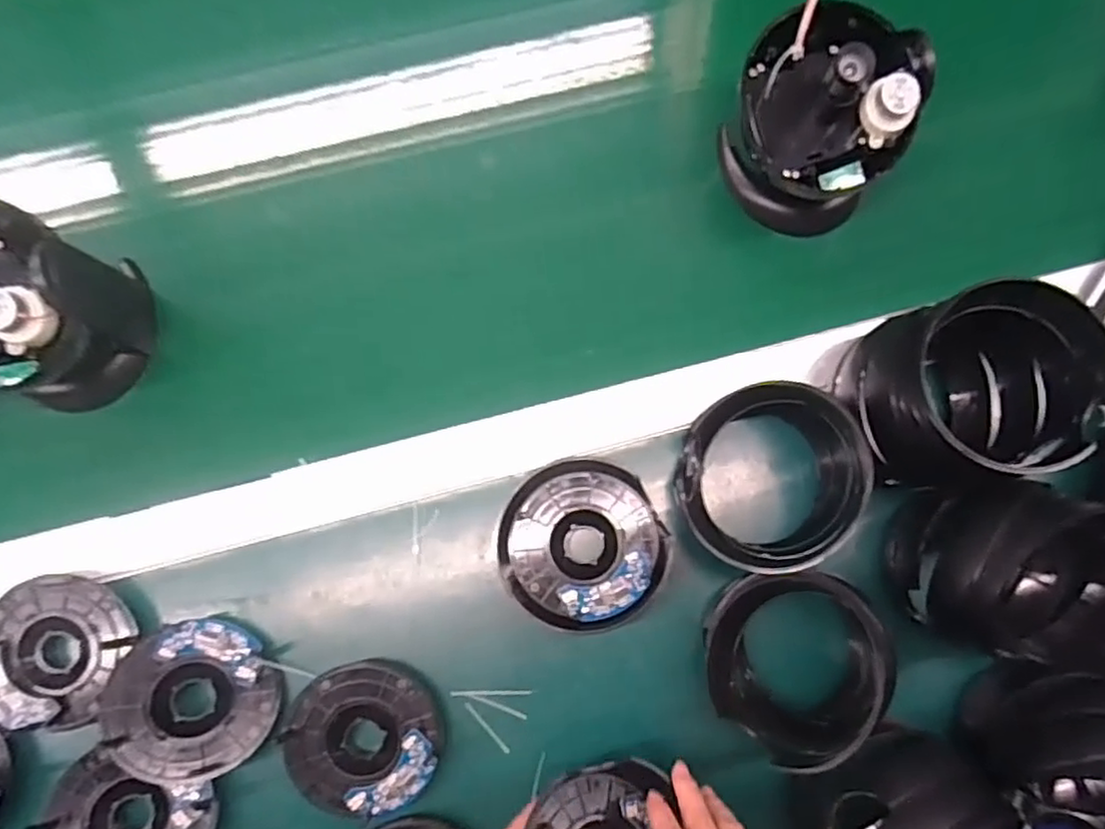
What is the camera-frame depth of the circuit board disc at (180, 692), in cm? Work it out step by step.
Edges: (99, 702), (284, 702)
Real size across the line of sight ~ 12.3 cm
Apparent size = 284 - 99 = 185 px
Focal length ~ 680 px
Distance = focal length * real size / apparent size = 680 * 12.3 / 185 = 45.2 cm
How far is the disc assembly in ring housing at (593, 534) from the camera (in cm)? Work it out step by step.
Edges: (497, 544), (668, 544)
Real size across the line of sight ~ 11.8 cm
Apparent size = 668 - 497 = 171 px
Distance = focal length * real size / apparent size = 680 * 11.8 / 171 = 46.9 cm
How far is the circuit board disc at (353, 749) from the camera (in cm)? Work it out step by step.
Edges: (280, 739), (445, 739)
Real size across the line of sight ~ 11.2 cm
Apparent size = 445 - 280 = 165 px
Distance = focal length * real size / apparent size = 680 * 11.2 / 165 = 46.2 cm
